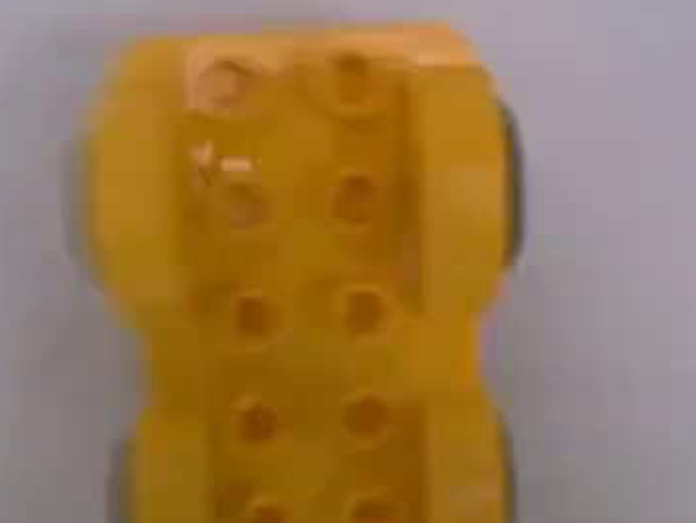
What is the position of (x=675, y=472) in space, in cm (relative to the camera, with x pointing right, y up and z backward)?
(6.3, -4.1, -14.5)

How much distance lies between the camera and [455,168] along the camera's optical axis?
102 mm

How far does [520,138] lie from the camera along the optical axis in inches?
5.29

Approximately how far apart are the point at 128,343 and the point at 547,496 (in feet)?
0.28

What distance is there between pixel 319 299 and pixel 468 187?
0.03 meters

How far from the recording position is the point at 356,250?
112 millimetres

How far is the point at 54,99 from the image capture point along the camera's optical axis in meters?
0.13

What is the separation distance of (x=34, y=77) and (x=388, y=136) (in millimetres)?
62

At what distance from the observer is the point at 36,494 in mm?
140

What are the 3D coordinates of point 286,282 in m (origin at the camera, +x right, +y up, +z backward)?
(-0.009, -0.003, -0.112)

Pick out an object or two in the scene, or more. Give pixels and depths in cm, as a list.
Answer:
- studs [364, 417]: 11.5 cm
- yellow chassis [307, 350]: 11.3 cm

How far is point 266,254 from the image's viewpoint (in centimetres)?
11.1

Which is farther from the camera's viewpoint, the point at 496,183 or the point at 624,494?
the point at 624,494

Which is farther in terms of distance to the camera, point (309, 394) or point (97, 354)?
point (97, 354)

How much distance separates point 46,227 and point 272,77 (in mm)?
53

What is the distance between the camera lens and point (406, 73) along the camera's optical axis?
0.11 m

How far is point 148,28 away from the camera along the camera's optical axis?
12.9cm
